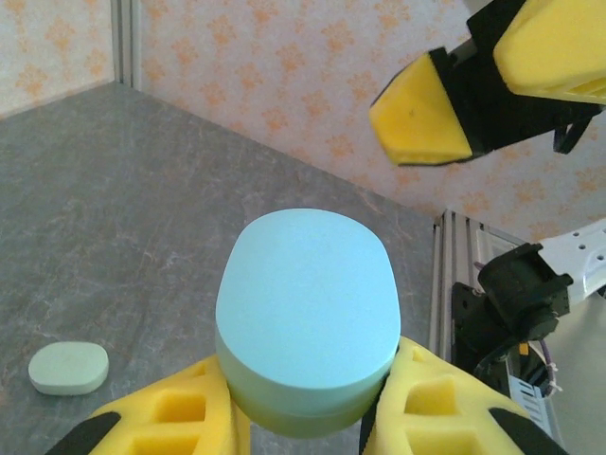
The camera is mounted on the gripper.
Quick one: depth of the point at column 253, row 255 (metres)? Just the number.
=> 0.088
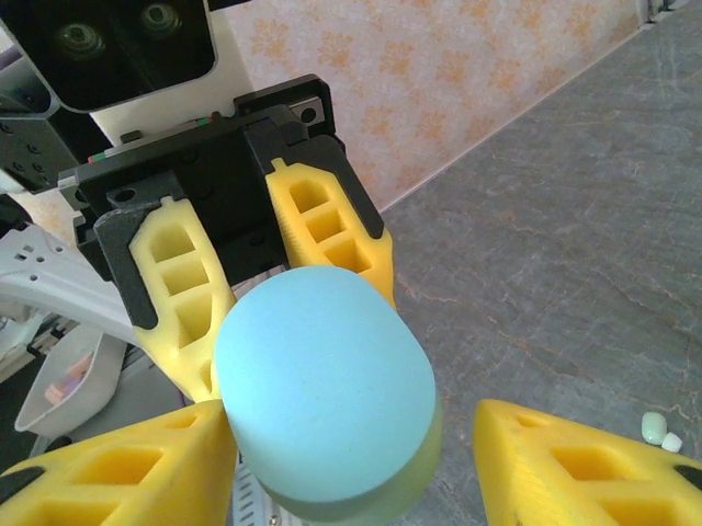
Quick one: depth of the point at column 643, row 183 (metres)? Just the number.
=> 0.442
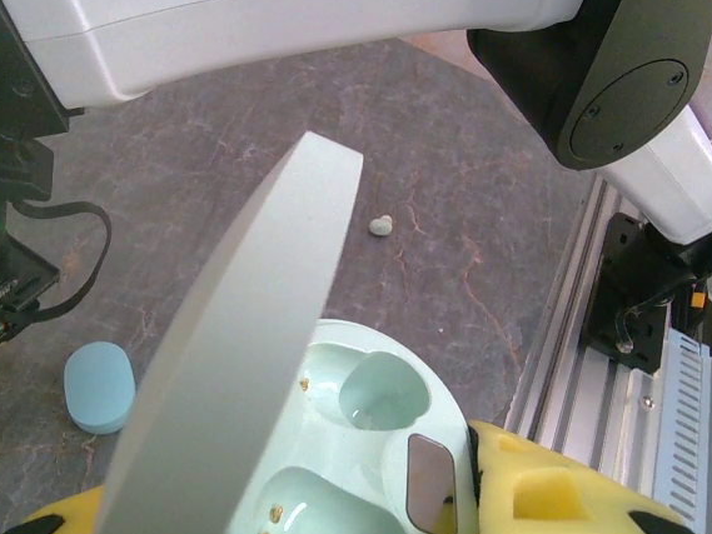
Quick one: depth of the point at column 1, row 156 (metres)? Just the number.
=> 0.168
